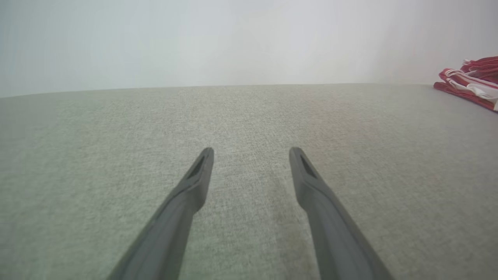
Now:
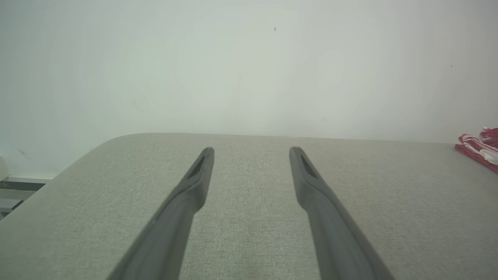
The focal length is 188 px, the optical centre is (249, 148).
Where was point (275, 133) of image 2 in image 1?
[221, 86]
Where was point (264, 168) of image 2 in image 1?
[187, 130]
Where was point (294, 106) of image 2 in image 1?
[242, 44]
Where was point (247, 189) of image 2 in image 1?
[142, 179]
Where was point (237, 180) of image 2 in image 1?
[121, 161]
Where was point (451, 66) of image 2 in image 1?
out of view
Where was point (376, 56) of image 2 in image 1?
out of view
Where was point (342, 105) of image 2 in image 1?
[304, 43]
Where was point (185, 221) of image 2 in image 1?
on the gripper
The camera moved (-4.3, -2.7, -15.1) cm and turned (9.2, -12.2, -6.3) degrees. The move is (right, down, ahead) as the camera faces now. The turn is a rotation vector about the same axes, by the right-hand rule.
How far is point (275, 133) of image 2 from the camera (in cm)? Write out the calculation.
Same point in image 1: (221, 86)
Lens distortion: small
Corrected for the turn = (221, 86) rotated by (-9.2, 12.2, 6.3) degrees = (267, 118)
Shift in y = 118 − 133 = -15 px
Pixels from centre = 118 − 148 = -30 px
Depth = (focal length × move down − pixels from centre × move ahead) / shift = (188 × (-2.7) − (-30) × (-15.1)) / (-15) = (-507.6 − 453) / (-15) = -960.6 / (-15) = 64.0 cm
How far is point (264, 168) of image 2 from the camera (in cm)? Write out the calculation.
Same point in image 1: (187, 130)
Lens distortion: small
Corrected for the turn = (187, 130) rotated by (-9.2, 12.2, 6.3) degrees = (230, 156)
Shift in x = 230 − 264 = -34 px
Pixels from centre = 230 − 249 = -19 px
Depth = (focal length × move right − pixels from centre × move ahead) / shift = (188 × (-4.3) − (-19) × (-15.1)) / (-34) = (-808.4 − 286.9) / (-34) = -1095.3 / (-34) = 32.2 cm
